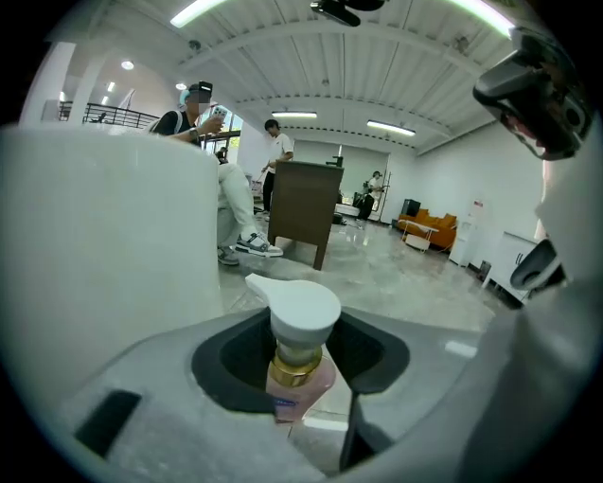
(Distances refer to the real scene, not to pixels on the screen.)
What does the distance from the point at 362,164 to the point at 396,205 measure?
1864 millimetres

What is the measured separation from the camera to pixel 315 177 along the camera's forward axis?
2.959ft

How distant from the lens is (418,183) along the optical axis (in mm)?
3800

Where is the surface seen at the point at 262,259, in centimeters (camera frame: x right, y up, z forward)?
(-31.6, -14.4, 113.3)

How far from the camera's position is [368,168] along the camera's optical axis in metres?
4.308

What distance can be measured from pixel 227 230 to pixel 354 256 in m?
1.251

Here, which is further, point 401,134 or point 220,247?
point 401,134

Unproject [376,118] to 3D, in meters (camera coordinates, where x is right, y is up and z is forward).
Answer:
(1.929, 3.139, 2.699)

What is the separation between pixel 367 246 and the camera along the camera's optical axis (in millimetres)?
1887

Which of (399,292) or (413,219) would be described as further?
(413,219)

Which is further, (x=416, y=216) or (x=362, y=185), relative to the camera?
(x=362, y=185)

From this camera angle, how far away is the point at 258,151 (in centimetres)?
461.0

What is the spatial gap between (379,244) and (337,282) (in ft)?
4.838

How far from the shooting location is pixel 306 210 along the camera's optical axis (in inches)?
38.88

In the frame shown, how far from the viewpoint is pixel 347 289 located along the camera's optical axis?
0.912m

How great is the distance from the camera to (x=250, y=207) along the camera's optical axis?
0.818m

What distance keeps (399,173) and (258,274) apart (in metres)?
5.362

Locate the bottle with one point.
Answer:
[299, 367]
